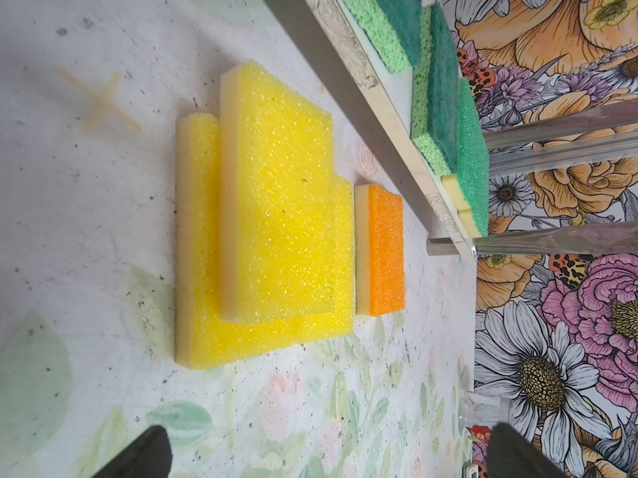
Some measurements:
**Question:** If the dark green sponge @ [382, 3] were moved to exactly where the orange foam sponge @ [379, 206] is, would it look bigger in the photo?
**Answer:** No

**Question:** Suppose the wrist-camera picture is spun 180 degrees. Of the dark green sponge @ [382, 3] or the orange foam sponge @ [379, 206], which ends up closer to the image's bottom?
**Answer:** The dark green sponge

